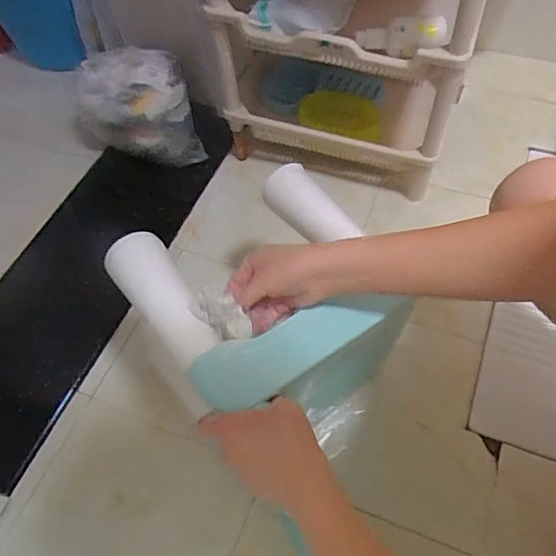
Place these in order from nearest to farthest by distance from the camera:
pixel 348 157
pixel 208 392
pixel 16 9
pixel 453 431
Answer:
1. pixel 208 392
2. pixel 453 431
3. pixel 348 157
4. pixel 16 9

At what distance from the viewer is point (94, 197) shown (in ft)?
3.129

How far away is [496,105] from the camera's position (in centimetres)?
100.1

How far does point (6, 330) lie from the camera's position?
2.843ft

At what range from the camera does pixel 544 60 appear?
1012 mm

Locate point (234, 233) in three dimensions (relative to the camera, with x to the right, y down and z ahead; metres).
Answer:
(-0.079, -0.081, 0.881)

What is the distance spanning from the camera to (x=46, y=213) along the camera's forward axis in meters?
0.938

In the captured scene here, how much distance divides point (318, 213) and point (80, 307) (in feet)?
1.843

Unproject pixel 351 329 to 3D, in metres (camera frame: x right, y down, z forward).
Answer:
(0.076, 0.053, 0.495)

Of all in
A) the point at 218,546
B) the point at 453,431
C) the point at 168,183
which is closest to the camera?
the point at 218,546

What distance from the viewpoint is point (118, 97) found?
88.2 centimetres

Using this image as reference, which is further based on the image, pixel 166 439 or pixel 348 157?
pixel 348 157

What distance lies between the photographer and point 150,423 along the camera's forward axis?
72.8 cm

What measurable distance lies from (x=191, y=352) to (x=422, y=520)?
0.404m

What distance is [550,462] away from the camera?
0.652 m

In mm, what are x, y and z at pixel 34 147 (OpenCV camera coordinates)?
(-529, -282, 1061)

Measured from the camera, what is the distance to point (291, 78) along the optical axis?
0.935 meters

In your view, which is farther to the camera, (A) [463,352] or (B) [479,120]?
(B) [479,120]

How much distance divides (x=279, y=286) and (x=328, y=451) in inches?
12.87

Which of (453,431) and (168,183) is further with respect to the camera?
(168,183)

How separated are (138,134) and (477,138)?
26.85 inches

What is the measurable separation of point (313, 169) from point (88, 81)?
1.436 ft

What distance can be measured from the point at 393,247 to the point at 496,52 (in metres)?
0.817
